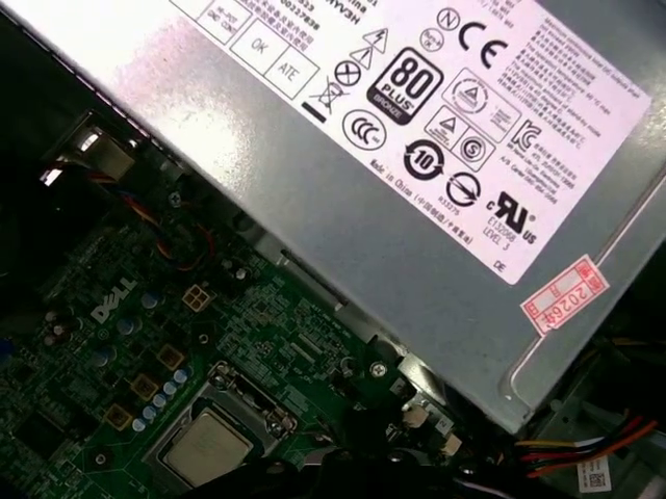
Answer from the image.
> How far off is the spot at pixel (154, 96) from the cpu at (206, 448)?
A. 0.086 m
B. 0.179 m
B
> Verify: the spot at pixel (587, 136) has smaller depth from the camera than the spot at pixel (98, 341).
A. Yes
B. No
A
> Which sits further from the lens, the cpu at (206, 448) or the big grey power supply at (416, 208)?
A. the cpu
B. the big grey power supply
A
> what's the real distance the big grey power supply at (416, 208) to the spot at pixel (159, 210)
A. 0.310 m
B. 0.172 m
B
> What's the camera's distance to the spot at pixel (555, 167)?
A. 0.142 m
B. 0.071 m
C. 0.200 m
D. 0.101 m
B
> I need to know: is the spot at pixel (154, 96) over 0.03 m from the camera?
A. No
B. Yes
B
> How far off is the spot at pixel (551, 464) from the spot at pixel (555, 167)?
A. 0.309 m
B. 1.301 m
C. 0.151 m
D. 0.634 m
C
